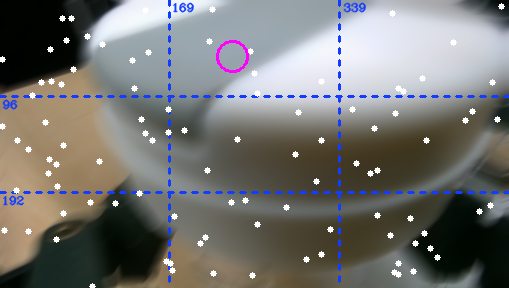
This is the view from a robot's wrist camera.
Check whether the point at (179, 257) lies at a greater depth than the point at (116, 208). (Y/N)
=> Y
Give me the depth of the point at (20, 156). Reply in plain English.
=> The depth of the point at (20, 156) is 274mm.
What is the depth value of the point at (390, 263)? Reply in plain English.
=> The depth at the point at (390, 263) is 183mm.
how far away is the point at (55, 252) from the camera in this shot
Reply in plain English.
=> Along the camera's viewing axis, the point at (55, 252) is 54mm out.
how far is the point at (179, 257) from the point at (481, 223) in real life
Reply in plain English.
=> The distance from the point at (481, 223) to the point at (179, 257) is 177mm.
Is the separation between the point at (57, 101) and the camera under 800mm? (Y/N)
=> Y
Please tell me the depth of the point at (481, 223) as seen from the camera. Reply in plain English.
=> The image puts the point at (481, 223) at a depth of 69mm.
